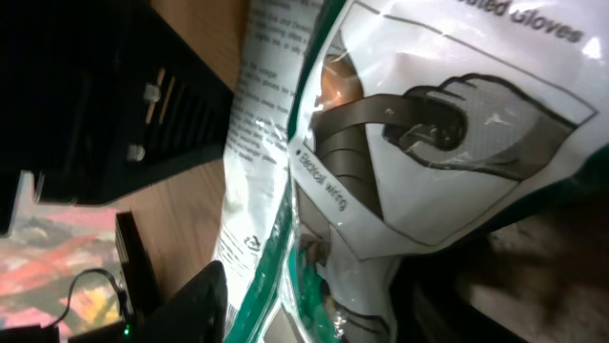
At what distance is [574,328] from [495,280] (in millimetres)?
16

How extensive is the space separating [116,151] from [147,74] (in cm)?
2.5

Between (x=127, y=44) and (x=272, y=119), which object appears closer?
(x=127, y=44)

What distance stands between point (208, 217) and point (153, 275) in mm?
218

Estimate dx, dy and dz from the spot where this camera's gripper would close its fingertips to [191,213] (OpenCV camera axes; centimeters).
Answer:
(-8.8, 0.0, 15.3)

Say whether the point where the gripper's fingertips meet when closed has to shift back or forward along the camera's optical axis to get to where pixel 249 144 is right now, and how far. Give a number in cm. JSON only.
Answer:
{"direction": "forward", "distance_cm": 3.7}

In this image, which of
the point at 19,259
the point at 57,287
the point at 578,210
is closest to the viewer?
the point at 578,210

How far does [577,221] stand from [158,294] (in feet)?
1.317

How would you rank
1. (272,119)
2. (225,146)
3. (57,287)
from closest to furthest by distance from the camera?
(272,119), (225,146), (57,287)

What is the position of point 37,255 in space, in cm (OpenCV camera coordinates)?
(-70.8, 23.0, 82.0)

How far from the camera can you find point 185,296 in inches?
2.81

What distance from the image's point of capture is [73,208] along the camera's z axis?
0.816 m

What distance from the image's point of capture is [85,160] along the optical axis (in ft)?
0.294

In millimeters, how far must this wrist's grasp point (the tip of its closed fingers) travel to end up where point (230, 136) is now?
74

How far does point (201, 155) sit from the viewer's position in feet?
0.432

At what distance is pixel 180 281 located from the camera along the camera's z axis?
28.9 centimetres

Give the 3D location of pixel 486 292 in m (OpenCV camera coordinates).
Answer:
(0.046, 0.031, 0.077)

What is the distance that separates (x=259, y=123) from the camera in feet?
0.417

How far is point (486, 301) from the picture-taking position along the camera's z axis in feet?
0.253

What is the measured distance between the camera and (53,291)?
0.887 metres

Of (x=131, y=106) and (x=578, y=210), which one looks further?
(x=131, y=106)

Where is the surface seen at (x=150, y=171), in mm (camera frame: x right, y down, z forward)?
(-54, 0, 110)

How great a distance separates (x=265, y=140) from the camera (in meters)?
0.125

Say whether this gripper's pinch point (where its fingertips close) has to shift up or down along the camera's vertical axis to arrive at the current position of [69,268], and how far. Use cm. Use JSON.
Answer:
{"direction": "down", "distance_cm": 24.9}

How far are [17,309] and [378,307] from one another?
117.5cm

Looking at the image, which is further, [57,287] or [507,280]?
[57,287]

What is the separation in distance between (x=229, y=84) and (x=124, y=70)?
9.6cm
